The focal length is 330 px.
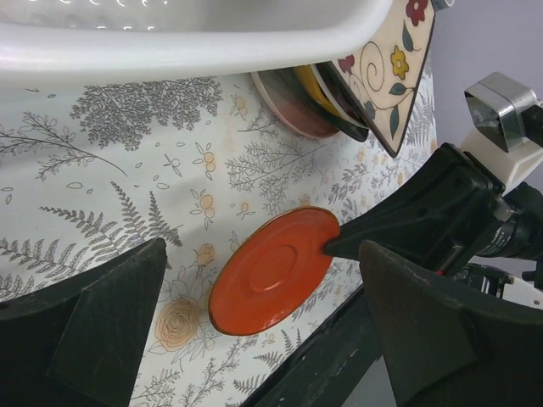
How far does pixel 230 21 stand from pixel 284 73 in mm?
77

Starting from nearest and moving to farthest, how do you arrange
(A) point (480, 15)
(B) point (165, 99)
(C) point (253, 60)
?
(C) point (253, 60) < (B) point (165, 99) < (A) point (480, 15)

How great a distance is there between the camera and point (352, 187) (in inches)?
17.43

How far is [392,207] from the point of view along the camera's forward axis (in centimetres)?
26.6

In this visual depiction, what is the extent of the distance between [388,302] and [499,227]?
19.2 centimetres

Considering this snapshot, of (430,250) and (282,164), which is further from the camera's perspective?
(282,164)

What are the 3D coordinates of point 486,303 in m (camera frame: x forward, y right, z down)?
(0.077, 0.052, 0.023)

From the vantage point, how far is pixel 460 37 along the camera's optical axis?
2.062 ft

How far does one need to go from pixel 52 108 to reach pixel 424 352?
0.720ft

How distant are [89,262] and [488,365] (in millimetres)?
215

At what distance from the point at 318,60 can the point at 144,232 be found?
16.6cm

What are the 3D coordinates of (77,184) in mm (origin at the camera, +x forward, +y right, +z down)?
(205, -116, -14)

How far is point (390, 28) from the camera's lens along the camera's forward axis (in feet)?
1.119

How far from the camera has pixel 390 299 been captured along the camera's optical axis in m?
0.112

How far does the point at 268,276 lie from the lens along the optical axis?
0.846ft

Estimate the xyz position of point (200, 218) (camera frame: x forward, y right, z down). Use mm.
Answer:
(271, -52, 10)

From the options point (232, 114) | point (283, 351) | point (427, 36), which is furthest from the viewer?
point (427, 36)

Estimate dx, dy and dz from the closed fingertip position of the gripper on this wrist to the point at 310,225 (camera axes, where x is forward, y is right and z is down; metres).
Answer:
(0.098, 0.035, -0.004)

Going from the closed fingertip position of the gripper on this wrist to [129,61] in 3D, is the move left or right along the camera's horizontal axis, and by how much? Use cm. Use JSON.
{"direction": "left", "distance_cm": 3.3}

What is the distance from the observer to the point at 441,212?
0.788ft

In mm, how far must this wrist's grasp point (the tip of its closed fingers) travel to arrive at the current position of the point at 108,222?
124

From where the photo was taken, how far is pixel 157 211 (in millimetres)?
243

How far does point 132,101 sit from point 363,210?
341 millimetres

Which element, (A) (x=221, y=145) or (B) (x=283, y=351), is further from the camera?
(B) (x=283, y=351)

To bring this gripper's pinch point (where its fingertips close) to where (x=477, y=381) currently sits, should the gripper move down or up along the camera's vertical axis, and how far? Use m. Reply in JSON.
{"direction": "down", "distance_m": 0.018}

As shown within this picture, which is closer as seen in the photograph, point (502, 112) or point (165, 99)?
point (502, 112)

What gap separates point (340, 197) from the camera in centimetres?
42.2
